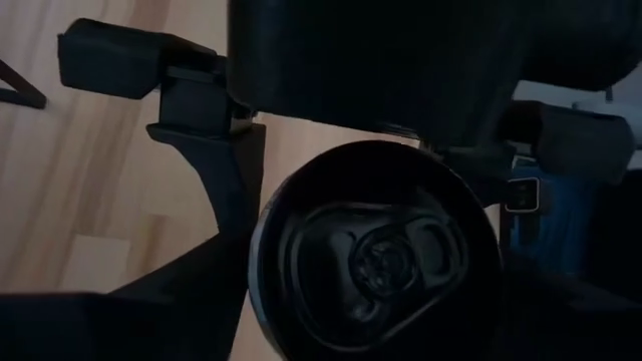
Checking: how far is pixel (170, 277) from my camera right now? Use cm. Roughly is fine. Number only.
7
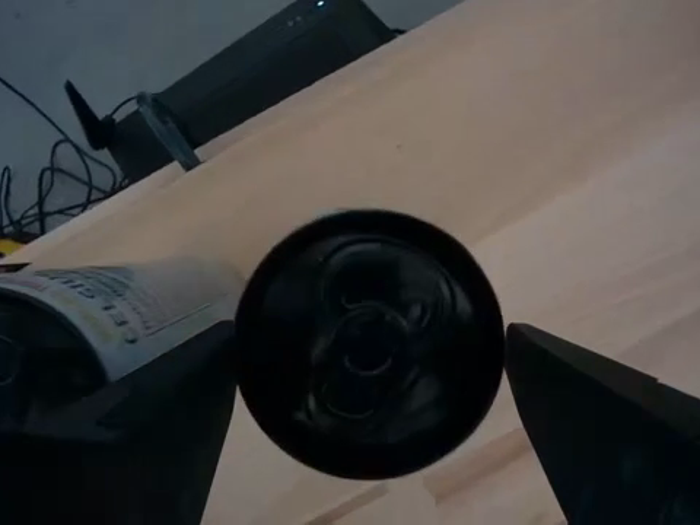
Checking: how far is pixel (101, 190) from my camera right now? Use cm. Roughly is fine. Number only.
121
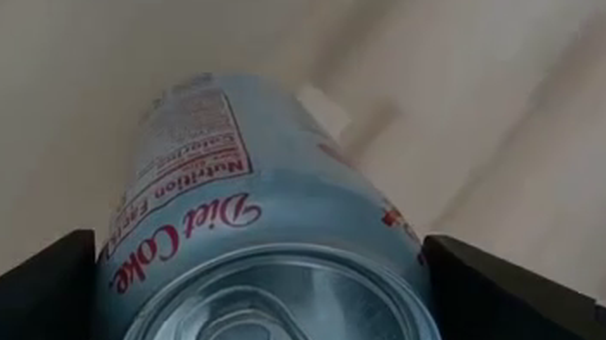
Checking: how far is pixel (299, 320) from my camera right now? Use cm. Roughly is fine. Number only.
9
